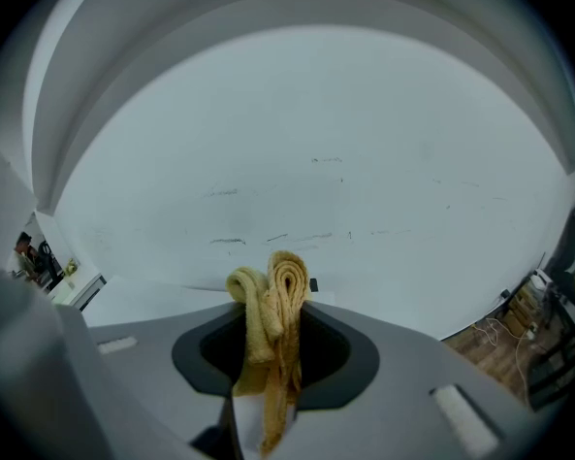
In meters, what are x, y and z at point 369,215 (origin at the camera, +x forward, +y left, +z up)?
(0.234, -0.141, 0.024)

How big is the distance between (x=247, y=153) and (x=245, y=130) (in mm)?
35

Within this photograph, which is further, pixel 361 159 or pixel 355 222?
pixel 355 222

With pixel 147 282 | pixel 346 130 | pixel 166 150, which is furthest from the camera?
pixel 147 282

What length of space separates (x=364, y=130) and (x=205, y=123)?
24.2cm

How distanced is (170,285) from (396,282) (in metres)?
0.657

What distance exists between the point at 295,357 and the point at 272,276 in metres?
0.059

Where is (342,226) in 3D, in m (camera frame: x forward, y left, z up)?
(0.247, -0.096, 0.006)

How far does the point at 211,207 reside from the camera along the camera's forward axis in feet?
0.814

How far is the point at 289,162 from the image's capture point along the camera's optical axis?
0.679 ft

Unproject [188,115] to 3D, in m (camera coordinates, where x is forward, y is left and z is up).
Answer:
(0.175, 0.161, 0.192)

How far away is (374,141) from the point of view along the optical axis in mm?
181

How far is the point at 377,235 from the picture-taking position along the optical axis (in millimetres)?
249

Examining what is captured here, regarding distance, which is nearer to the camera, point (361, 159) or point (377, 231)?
point (361, 159)

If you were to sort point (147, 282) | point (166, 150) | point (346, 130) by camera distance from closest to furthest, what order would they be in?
point (346, 130) → point (166, 150) → point (147, 282)

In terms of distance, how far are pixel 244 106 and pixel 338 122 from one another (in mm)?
137

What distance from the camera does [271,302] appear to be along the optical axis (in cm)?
8.4

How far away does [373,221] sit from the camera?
0.781ft

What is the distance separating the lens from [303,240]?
265 mm

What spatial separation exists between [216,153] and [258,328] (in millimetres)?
243

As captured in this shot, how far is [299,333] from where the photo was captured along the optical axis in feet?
0.288

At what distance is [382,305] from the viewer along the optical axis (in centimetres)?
34.0

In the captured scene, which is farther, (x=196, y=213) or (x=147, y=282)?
(x=147, y=282)
